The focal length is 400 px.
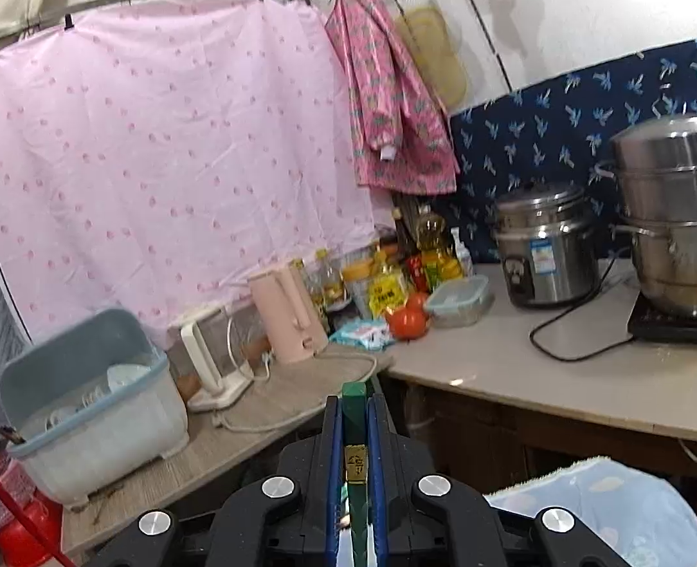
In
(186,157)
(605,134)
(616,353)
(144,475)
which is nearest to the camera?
(616,353)

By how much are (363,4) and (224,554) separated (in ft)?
4.702

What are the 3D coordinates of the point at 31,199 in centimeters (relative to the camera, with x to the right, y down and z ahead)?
(-77.1, -22.1, 73.0)

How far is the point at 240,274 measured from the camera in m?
1.070

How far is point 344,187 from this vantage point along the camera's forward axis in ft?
4.225

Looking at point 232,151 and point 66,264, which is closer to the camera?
point 66,264

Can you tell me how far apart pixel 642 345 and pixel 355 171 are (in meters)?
0.921

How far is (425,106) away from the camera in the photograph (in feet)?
3.683

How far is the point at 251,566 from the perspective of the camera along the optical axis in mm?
54

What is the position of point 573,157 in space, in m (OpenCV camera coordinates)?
(0.589, -0.342, 0.895)

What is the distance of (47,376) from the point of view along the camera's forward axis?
700 mm

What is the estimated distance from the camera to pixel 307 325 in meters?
0.990

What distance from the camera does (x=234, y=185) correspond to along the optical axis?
106.0cm

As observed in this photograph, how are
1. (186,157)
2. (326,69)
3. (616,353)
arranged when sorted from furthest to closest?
(326,69) > (186,157) > (616,353)

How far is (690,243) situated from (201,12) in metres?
1.358

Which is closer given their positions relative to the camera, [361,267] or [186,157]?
[186,157]

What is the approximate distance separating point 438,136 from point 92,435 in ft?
3.917

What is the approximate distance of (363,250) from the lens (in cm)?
130.2

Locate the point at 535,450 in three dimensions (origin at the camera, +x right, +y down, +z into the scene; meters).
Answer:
(0.419, 0.369, 0.767)

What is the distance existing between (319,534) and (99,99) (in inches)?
43.91

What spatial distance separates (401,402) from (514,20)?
116.6 centimetres

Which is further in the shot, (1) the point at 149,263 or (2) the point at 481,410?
(1) the point at 149,263

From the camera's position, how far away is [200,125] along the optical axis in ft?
3.259
